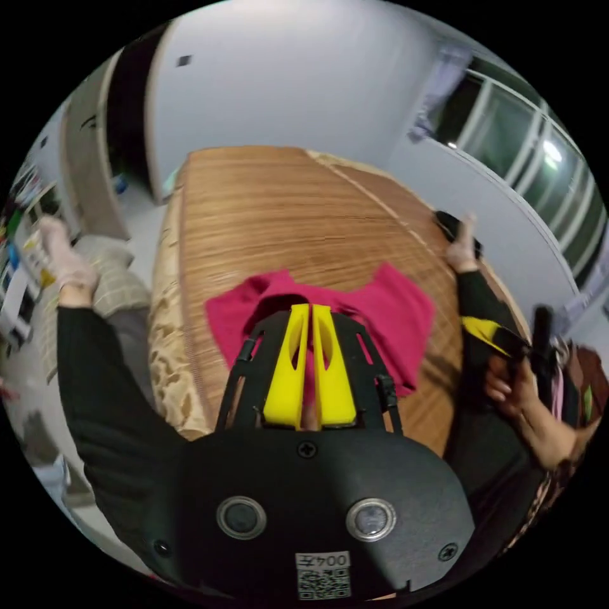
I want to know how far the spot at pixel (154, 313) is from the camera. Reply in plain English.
The camera is separated from the spot at pixel (154, 313) by 0.308 meters.
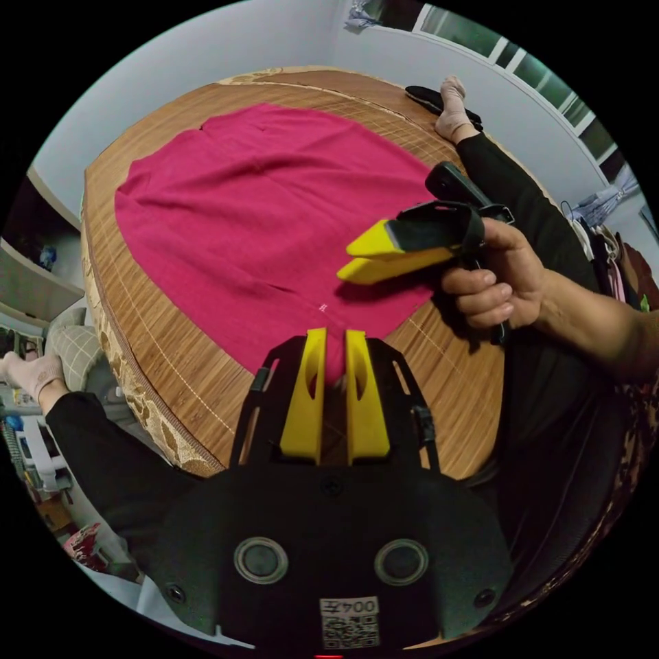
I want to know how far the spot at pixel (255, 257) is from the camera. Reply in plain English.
The camera is separated from the spot at pixel (255, 257) by 0.225 meters.
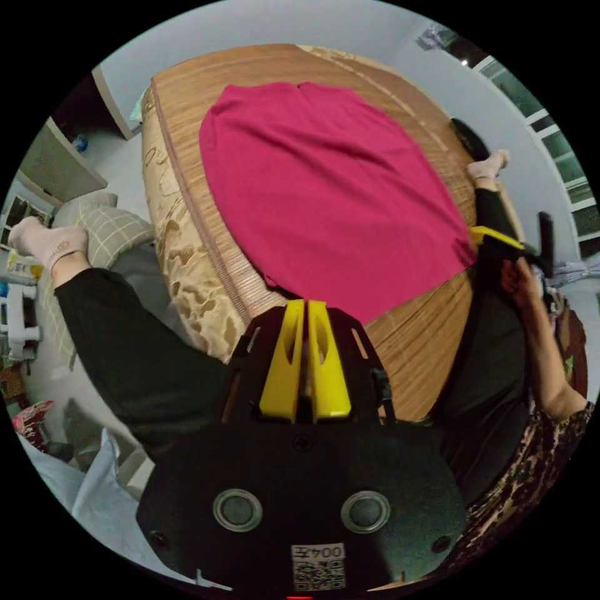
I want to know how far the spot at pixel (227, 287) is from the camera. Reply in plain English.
The camera is separated from the spot at pixel (227, 287) by 0.250 meters.
